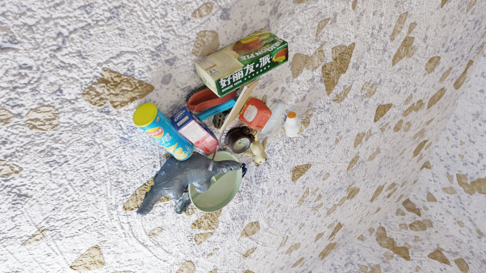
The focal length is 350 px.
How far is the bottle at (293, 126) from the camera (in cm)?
133.0
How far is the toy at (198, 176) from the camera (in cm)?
108.4
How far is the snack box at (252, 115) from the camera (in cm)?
115.0
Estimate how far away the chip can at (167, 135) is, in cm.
97.3
